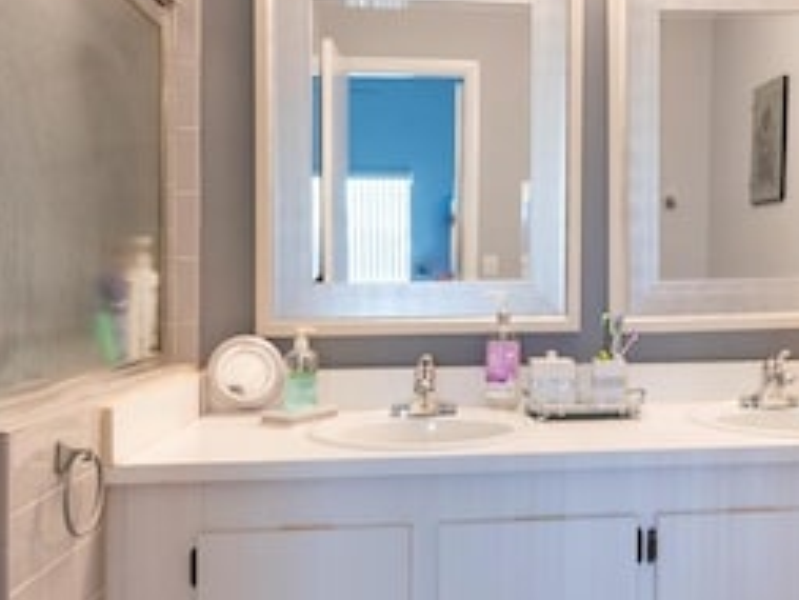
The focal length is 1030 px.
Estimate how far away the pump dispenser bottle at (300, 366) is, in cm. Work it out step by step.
Endpoints: (303, 330), (299, 413)
Real size: about 17.6 cm
Size in pixels = sqrt((303 - 299)^2 + (413 - 330)^2) = 83 px
Distance from the camera = focal length * real size / size in pixels = 1030 * 17.6 / 83 = 218.4 cm
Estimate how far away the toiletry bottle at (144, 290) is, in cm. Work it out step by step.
Endpoints: (141, 234), (141, 361)
Real size: about 25.1 cm
Size in pixels = 361 - 234 = 127 px
Distance from the camera = focal length * real size / size in pixels = 1030 * 25.1 / 127 = 203.6 cm
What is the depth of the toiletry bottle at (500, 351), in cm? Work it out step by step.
Endpoints: (504, 306), (500, 408)
Real size: about 22.4 cm
Size in pixels = sqrt((504 - 500)^2 + (408 - 306)^2) = 102 px
Distance from the camera = focal length * real size / size in pixels = 1030 * 22.4 / 102 = 226.2 cm
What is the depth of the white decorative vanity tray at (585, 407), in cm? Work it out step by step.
Endpoints: (528, 416), (644, 400)
Real size: about 24.8 cm
Size in pixels = sqrt((644 - 528)^2 + (416 - 400)^2) = 117 px
Distance from the camera = focal length * real size / size in pixels = 1030 * 24.8 / 117 = 218.3 cm
